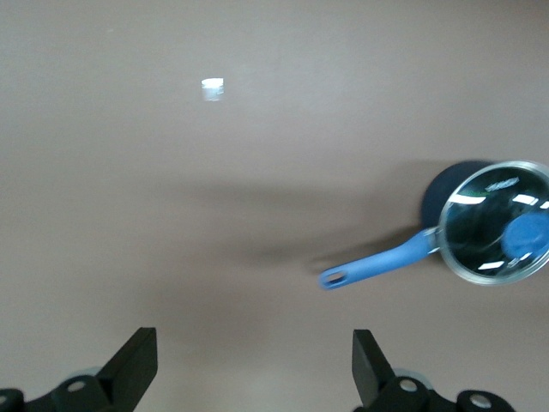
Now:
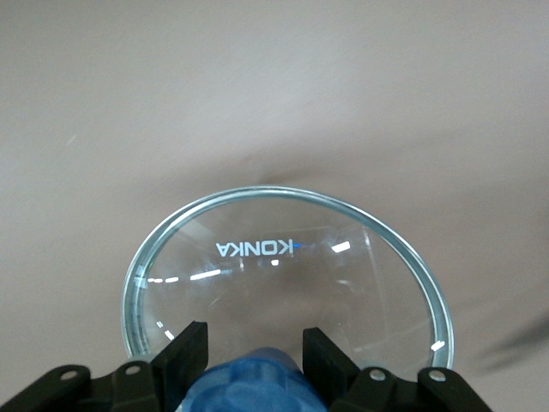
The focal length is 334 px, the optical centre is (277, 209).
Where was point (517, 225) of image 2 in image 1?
[358, 175]
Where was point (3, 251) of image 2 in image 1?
[40, 72]
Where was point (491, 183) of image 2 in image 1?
[350, 142]
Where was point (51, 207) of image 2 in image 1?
[81, 55]
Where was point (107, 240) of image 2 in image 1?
[109, 90]
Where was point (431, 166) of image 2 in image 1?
[318, 118]
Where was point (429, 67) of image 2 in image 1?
[333, 57]
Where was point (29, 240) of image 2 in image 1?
[59, 71]
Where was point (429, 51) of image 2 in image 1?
[335, 48]
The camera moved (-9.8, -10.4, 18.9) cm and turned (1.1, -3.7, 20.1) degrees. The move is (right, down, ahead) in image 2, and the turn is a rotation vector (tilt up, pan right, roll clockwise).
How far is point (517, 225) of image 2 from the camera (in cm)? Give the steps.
Match in image 1: (358, 175)
Lens distortion: small
Corrected for the turn = (358, 175) rotated by (-1.1, 3.7, -20.1) degrees = (365, 151)
Disparity in x = 365 - 517 = -152 px
Pixels from centre = 365 - 277 = 88 px
Depth = (focal length * move right - pixels from centre * move ahead) / disparity = (334 * (-9.8) - 88 * 18.9) / (-152) = (-3273.2 - 1663.2) / (-152) = -4936.4 / (-152) = 32.5 cm
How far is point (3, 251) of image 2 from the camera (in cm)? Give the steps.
Match in image 1: (40, 72)
Lens distortion: small
Corrected for the turn = (40, 72) rotated by (-1.1, 3.7, -20.1) degrees = (43, 167)
Disparity in y = 167 - 251 = -84 px
Pixels from centre = 167 - 209 = -42 px
Depth = (focal length * move down - pixels from centre * move ahead) / disparity = (334 * (-10.4) - (-42) * 18.9) / (-84) = (-3473.6 - (-793.8)) / (-84) = -2679.8 / (-84) = 31.9 cm
